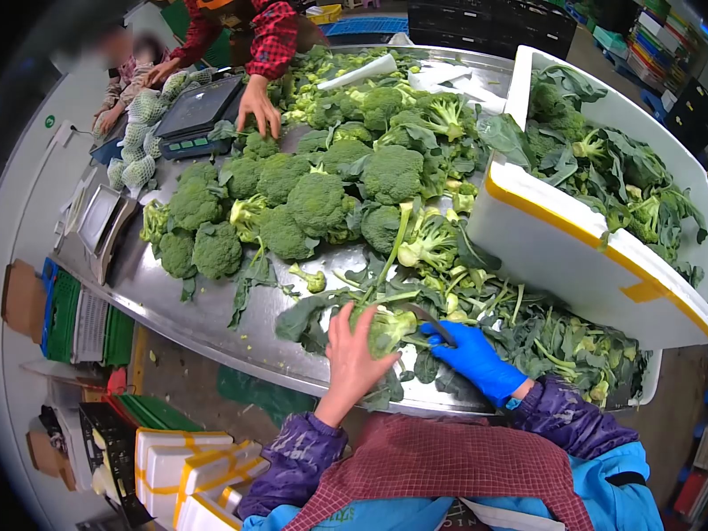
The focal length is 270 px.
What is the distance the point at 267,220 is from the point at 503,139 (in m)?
0.425

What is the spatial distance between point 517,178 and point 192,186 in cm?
56.2

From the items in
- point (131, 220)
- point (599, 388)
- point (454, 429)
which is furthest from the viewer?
point (131, 220)

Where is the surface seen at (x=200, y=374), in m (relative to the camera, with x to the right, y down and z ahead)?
(-0.895, 0.618, 1.306)

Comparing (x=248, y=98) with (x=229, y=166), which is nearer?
(x=229, y=166)

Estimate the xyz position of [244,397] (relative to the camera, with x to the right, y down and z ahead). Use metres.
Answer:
(-0.565, 0.664, 1.196)

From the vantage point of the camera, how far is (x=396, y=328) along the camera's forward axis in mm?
450

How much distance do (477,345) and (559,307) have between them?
23.9cm

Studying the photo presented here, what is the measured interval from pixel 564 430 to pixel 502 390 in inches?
4.30

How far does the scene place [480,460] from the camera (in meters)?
0.183

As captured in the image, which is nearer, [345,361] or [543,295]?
[345,361]

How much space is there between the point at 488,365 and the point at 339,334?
221 mm

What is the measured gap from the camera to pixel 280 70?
1.879ft

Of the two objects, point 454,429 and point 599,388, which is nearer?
point 454,429

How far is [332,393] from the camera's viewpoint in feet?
1.120

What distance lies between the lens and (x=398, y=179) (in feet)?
1.398

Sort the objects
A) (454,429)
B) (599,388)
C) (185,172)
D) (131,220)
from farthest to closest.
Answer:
1. (131,220)
2. (185,172)
3. (599,388)
4. (454,429)

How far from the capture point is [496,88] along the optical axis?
0.656m

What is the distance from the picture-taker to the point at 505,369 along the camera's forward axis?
1.025 feet

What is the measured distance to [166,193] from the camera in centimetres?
74.5

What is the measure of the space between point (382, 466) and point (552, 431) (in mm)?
224

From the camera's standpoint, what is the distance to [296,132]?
28.28 inches

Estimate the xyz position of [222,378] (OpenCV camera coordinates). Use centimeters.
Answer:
(-70.5, 58.6, 123.5)
